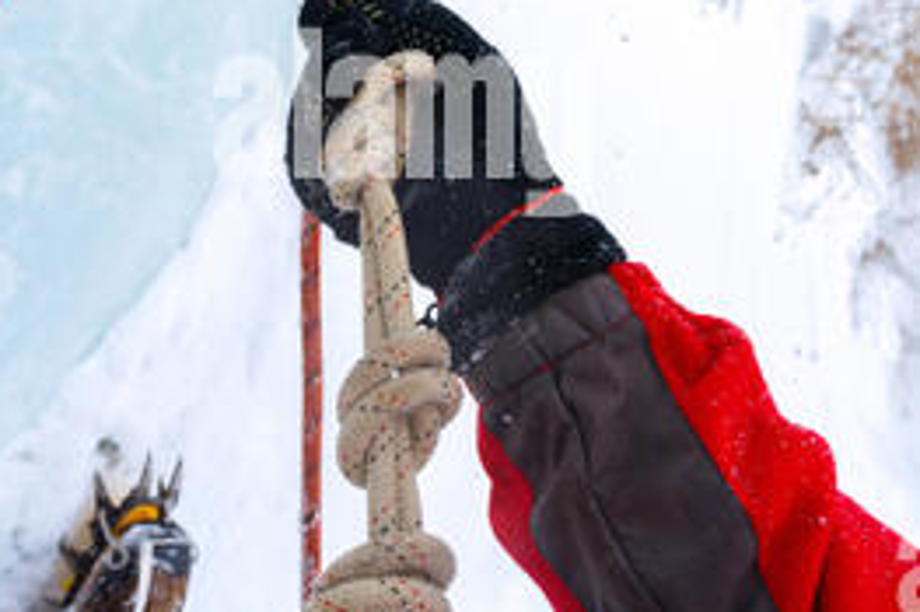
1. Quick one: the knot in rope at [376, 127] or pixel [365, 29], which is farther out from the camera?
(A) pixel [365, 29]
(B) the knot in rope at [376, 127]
(A) pixel [365, 29]
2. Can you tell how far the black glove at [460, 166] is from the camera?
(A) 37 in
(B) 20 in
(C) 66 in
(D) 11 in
(B) 20 in
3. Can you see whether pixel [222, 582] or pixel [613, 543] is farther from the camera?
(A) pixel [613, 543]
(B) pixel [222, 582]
(B) pixel [222, 582]
